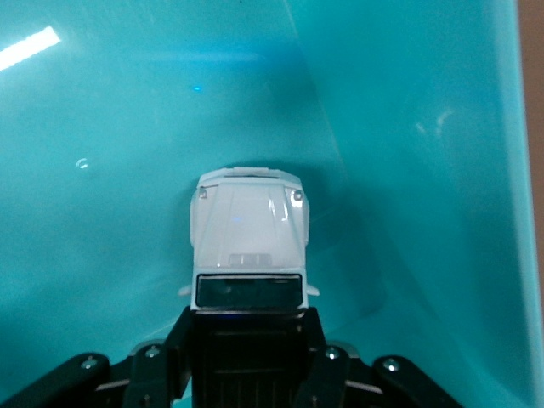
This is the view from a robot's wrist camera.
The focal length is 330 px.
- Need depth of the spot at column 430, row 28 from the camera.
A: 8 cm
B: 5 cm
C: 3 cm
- A
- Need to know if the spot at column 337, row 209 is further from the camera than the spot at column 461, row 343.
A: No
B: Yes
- B
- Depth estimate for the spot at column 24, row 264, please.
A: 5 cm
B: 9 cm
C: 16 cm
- C
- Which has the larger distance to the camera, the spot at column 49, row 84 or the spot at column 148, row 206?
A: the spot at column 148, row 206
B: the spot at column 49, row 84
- A
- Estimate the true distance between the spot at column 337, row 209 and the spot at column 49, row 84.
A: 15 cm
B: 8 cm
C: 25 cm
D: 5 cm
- A
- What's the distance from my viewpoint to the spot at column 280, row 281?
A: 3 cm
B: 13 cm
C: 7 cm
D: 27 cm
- B
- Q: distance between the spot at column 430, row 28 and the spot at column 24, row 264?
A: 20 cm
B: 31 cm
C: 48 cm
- A
